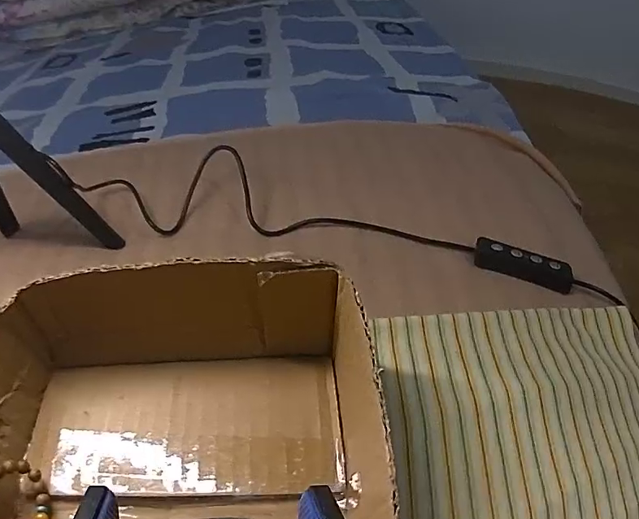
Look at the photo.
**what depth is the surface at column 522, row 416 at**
~22.5 centimeters.

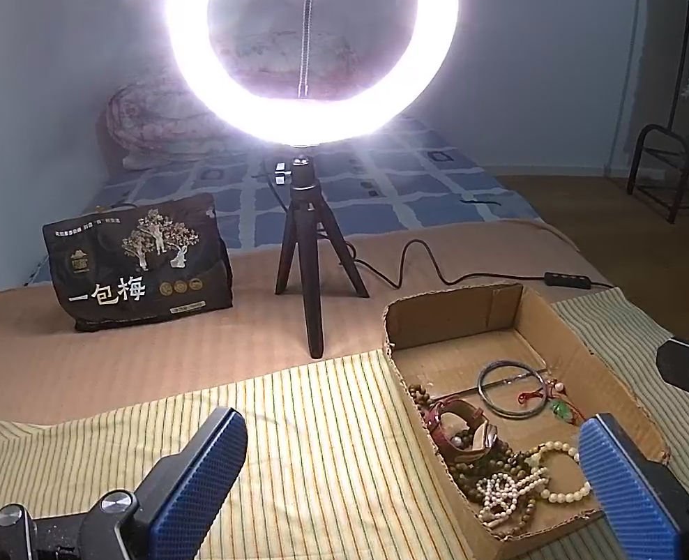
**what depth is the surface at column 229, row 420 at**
~10.3 centimeters.

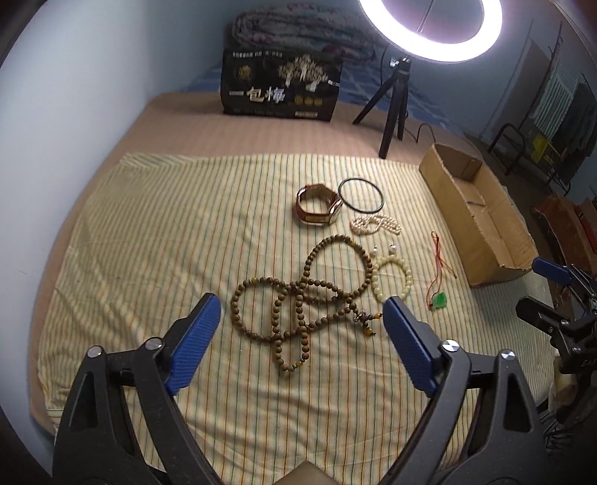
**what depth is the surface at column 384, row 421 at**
~15.7 centimeters.

